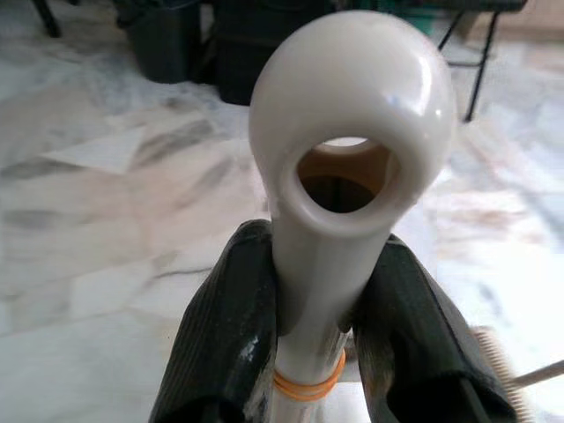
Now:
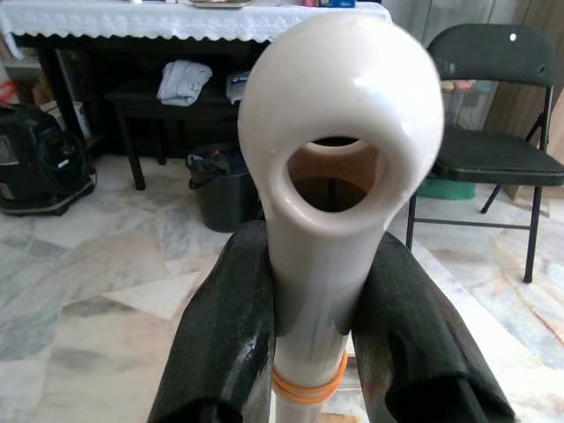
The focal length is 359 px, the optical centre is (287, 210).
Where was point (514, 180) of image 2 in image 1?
[476, 6]
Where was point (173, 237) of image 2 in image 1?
[109, 91]
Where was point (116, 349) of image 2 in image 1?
[71, 206]
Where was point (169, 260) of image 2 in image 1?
[110, 115]
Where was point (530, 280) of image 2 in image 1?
[471, 119]
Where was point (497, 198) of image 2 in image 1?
[451, 40]
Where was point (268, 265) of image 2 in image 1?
on the gripper
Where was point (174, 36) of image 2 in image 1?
out of view
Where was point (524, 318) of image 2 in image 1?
[463, 153]
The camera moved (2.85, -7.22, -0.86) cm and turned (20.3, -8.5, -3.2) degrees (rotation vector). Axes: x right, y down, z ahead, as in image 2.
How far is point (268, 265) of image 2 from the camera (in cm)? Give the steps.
In image 1: it moves with the camera, so can't triangulate
Depth ≈ 7.7 cm
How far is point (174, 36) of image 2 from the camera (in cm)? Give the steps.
In image 1: out of view, so can't triangulate
Depth ≈ 121.6 cm
